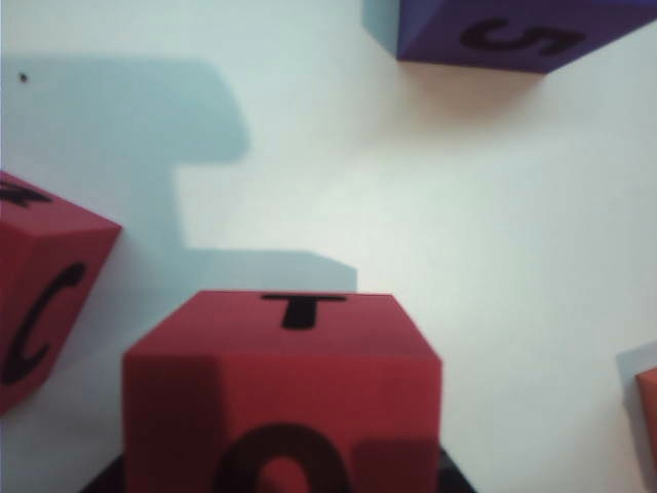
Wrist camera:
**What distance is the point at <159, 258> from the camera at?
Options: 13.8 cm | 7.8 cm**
13.8 cm

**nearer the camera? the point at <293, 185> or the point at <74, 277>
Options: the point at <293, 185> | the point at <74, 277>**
the point at <74, 277>

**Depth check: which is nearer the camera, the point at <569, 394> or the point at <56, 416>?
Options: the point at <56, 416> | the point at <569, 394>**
the point at <56, 416>

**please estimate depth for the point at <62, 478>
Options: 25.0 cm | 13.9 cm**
13.9 cm

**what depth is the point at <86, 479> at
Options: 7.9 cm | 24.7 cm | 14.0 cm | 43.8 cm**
14.0 cm

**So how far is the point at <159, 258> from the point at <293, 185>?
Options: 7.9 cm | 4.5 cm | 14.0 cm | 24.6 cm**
4.5 cm

